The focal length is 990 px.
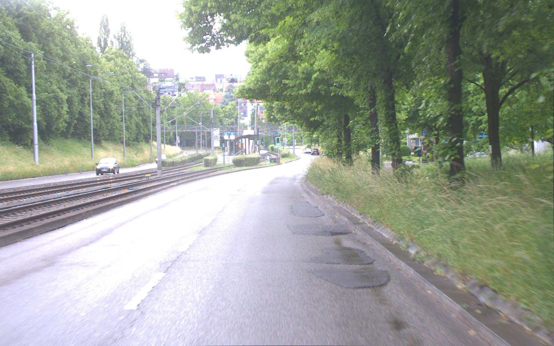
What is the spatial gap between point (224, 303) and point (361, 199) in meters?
16.8

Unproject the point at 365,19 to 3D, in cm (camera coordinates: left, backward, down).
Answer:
(-237, -2612, -394)

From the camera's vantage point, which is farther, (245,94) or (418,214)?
(245,94)

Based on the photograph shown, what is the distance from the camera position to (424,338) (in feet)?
28.1

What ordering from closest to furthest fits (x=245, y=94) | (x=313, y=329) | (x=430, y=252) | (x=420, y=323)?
1. (x=313, y=329)
2. (x=420, y=323)
3. (x=430, y=252)
4. (x=245, y=94)

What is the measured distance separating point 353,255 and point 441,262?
3.12m

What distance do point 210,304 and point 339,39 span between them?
45.8ft

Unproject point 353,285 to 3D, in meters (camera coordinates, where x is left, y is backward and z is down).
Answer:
(-0.95, -11.98, 1.40)

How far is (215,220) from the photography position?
2324 centimetres

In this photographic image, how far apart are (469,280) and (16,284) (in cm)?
533

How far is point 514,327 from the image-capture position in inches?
329

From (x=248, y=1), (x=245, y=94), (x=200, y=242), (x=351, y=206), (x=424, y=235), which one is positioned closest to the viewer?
(x=424, y=235)

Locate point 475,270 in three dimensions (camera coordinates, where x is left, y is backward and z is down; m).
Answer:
(-2.16, -10.70, 1.09)

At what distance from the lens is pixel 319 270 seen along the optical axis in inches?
526

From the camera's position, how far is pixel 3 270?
13402 mm

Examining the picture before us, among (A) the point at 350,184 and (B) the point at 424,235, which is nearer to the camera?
(B) the point at 424,235

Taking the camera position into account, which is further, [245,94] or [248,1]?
[245,94]

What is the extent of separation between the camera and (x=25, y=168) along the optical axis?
75.9m

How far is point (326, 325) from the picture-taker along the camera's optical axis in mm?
9041

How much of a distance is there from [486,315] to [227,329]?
7.68 ft

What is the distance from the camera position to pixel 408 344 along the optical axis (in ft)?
27.5

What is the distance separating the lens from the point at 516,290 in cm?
874

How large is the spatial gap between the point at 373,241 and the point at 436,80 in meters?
4.05
